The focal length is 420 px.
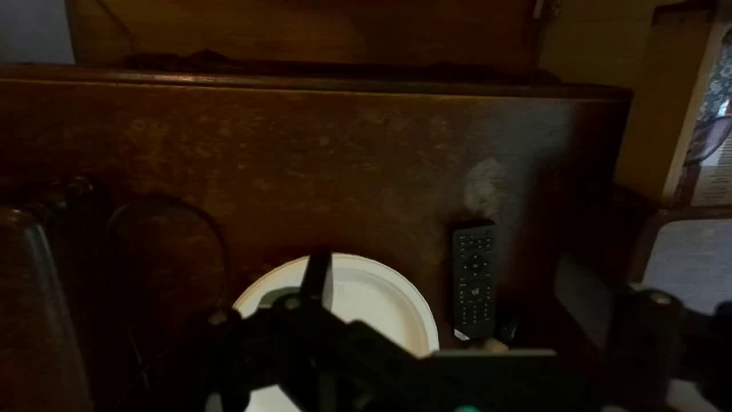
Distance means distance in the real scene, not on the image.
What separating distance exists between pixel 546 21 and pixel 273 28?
813 mm

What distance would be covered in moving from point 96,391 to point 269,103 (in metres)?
0.323

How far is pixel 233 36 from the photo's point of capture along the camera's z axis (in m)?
1.200

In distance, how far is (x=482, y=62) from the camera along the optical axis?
1.286 metres

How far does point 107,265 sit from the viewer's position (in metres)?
0.433

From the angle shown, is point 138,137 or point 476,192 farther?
point 476,192

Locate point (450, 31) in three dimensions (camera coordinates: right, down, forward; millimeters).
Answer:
(243, -529, 1249)

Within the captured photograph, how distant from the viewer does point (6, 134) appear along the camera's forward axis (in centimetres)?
39.9

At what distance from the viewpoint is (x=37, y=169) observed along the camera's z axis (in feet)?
1.358

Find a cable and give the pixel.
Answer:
(171,201)

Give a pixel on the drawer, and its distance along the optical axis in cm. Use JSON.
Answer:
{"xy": [657, 123], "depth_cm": 42.9}

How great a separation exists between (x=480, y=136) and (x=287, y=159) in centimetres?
20.9

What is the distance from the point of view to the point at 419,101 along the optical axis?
0.433 meters

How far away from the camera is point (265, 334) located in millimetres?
111

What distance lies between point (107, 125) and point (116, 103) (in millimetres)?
24

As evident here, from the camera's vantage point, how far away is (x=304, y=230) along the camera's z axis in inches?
18.43

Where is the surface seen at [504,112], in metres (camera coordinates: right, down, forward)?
(0.146, -0.103, 0.449)

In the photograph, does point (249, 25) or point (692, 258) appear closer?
point (692, 258)

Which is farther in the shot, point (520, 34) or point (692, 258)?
point (520, 34)
